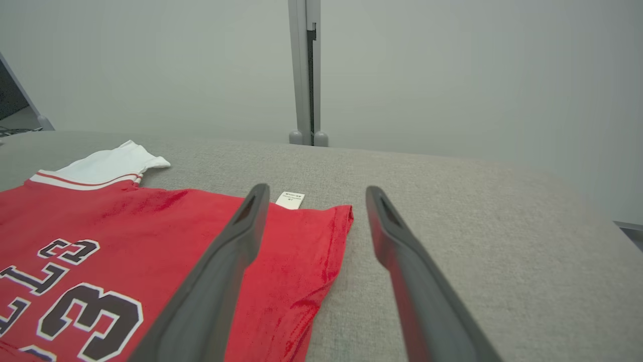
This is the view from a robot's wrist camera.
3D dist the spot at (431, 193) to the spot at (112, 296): 315 mm.
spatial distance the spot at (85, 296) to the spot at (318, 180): 235 mm.
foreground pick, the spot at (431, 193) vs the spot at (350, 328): The spot at (350, 328).
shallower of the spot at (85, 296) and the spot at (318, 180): The spot at (85, 296).
